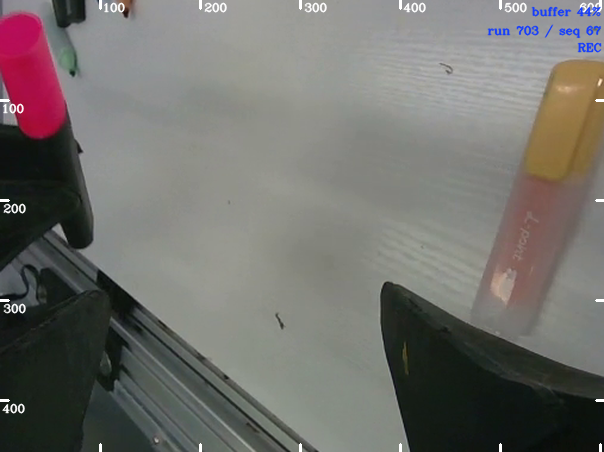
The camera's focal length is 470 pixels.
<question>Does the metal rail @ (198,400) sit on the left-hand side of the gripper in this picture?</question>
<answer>yes</answer>
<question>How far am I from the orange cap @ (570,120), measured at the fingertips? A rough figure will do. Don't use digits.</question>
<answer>one hundred thirty-eight millimetres</answer>
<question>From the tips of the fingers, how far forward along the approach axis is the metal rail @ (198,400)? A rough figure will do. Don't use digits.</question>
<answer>seventy millimetres</answer>
